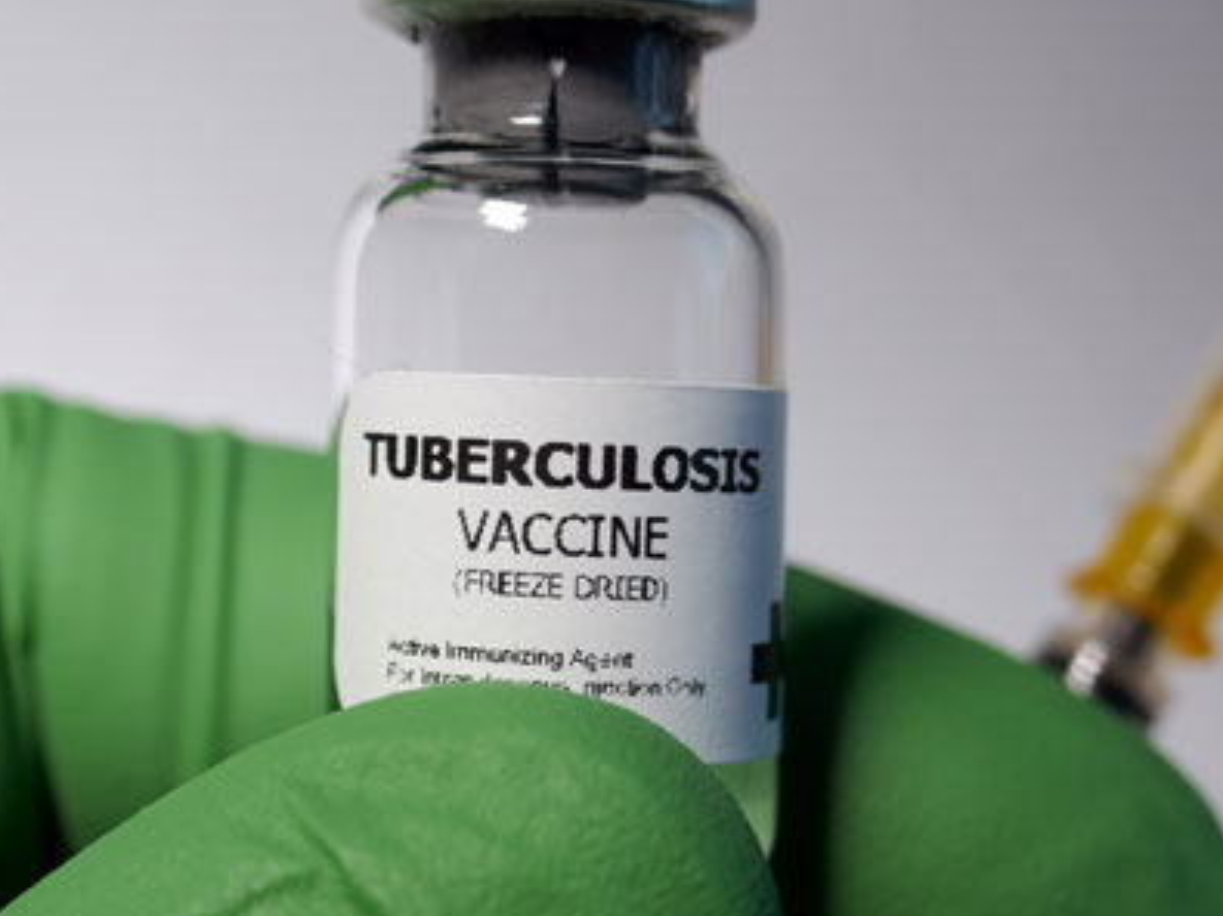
Checking: how far is the white vial label from my camera right now?
0.111 meters
Does the spot at pixel (63, 450) appear closer to the camera than the vial neck in this picture? Answer yes or no.
no
How far away from the viewer does the vaccine vial at (565, 298) sit?
0.122 meters
How distant is the white vial label at (568, 546) from the vaccine vial at (565, 298)?
0.014 meters
what is distance of the spot at pixel (543, 224) to the camera
0.119 meters
